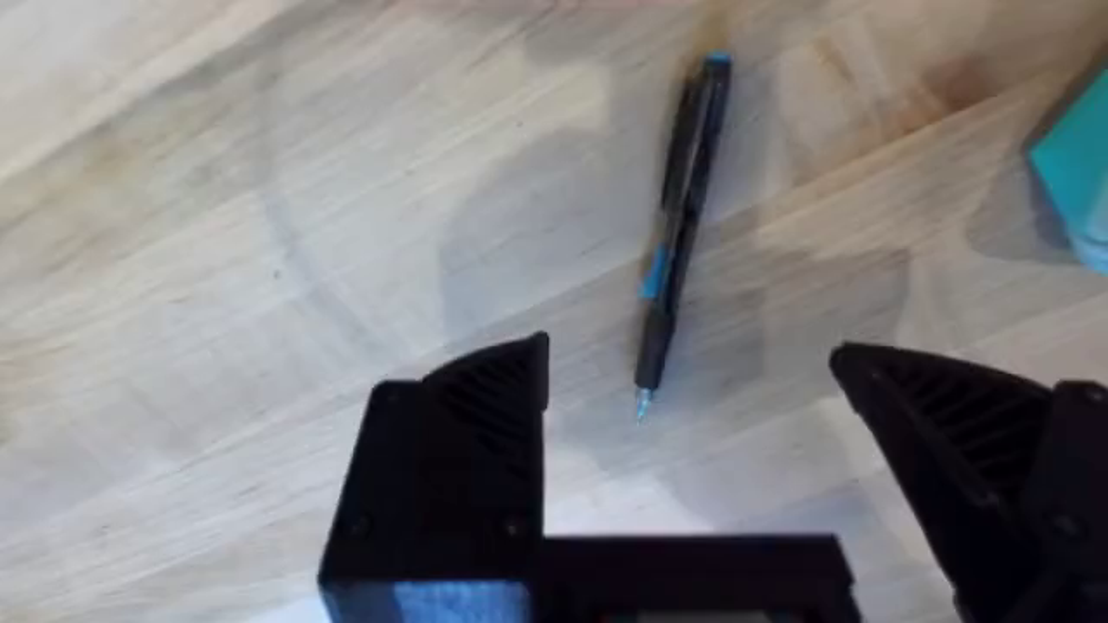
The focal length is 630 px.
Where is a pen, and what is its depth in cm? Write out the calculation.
Location: (702, 106)
Opposite edges: (637, 390), (714, 53)
Span in the image = sqrt((714 - 637)^2 + (390 - 53)^2) = 346 px
Physical span: about 13.0 cm
Depth = focal length * physical span / span in the image = 630 * 13.0 / 346 = 23.7 cm
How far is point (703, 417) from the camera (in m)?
0.272
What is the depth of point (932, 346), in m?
0.257
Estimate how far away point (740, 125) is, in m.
0.230
